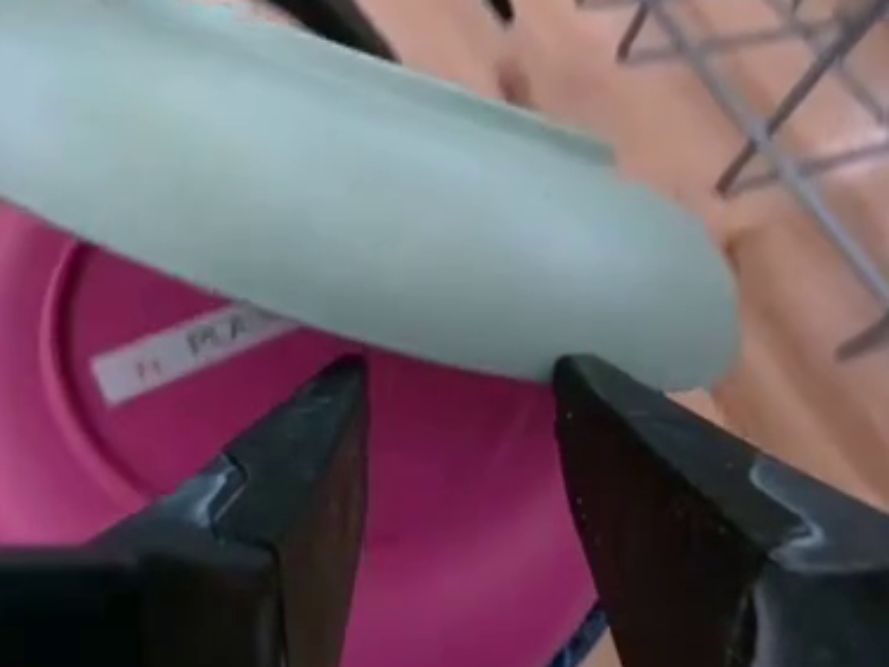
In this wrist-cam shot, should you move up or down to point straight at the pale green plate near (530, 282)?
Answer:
up
